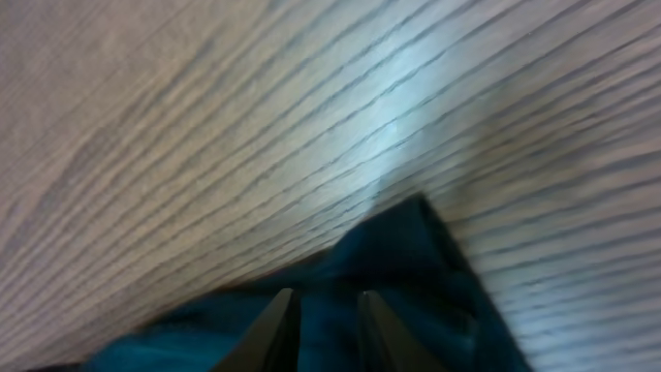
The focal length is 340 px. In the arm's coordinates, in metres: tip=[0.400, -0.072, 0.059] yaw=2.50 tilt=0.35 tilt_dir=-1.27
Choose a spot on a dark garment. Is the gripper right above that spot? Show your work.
Dark garment: pixel (396, 257)
Where the gripper would land: (366, 232)
Gap right in the picture ~ 0.014 m
Gap up in the picture ~ -0.010 m
Picture right, in the arm's axes = (cos(yaw), sin(yaw)) = (cos(2.50), sin(2.50)) = (-0.801, 0.598)
Picture up, in the arm's axes = (-sin(yaw), cos(yaw)) = (-0.598, -0.801)
Move = gap right * picture right + gap up * picture up = 0.014 * (-0.801, 0.598) + (-0.010) * (-0.598, -0.801) = (-0.005, 0.016) m
Target = tip + move = (0.400, -0.072) + (-0.005, 0.016) = (0.395, -0.056) m
Length of the move = sqrt((-0.005)**2 + 0.016**2) = 0.017 m
Lined up (within 0.02 m)? 0.017 < 0.02, so yes
